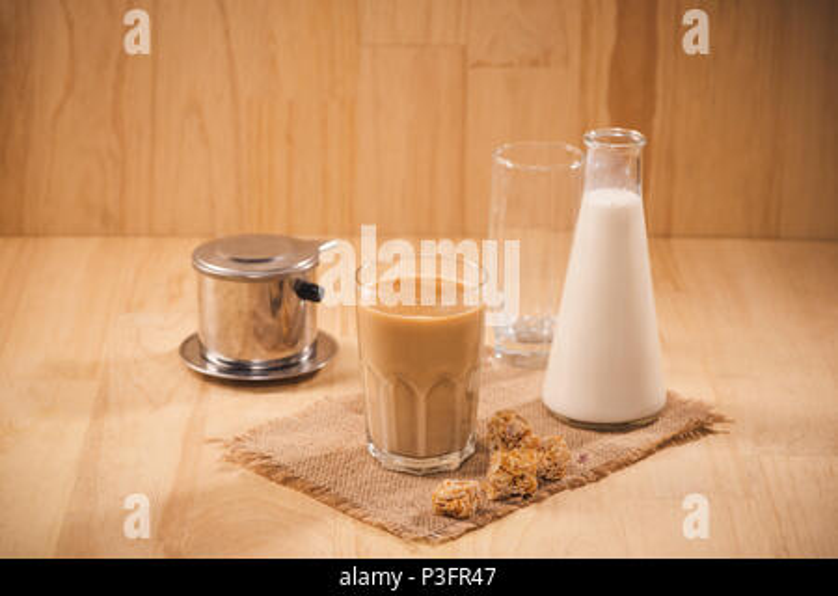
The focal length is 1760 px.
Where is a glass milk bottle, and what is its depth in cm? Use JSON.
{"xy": [609, 300], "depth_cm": 97.7}
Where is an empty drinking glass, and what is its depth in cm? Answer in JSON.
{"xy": [539, 237], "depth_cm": 108.4}
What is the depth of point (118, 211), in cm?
129.5
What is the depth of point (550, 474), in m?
0.937
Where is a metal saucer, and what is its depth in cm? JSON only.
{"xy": [259, 375], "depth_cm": 105.5}
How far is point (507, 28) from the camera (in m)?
1.249
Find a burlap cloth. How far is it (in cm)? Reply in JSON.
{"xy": [401, 496], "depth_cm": 92.6}
